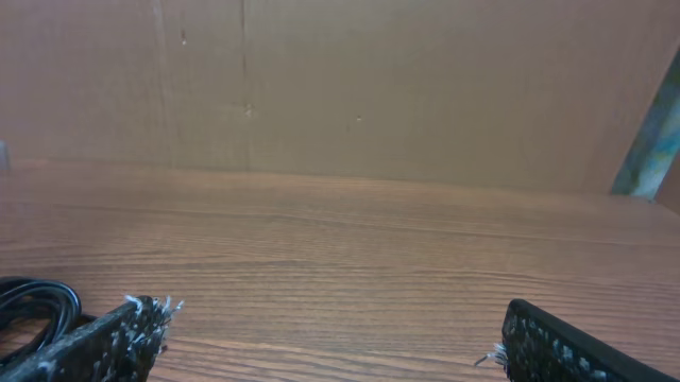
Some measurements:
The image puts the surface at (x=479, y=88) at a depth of 56.6 centimetres.
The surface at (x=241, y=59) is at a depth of 56.2 centimetres.
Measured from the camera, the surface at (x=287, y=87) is 57.8 centimetres away.
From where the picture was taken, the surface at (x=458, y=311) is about 34.6 centimetres away.
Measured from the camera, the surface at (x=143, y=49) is 56.2 centimetres away.
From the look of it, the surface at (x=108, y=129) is 62.0 centimetres from the camera.
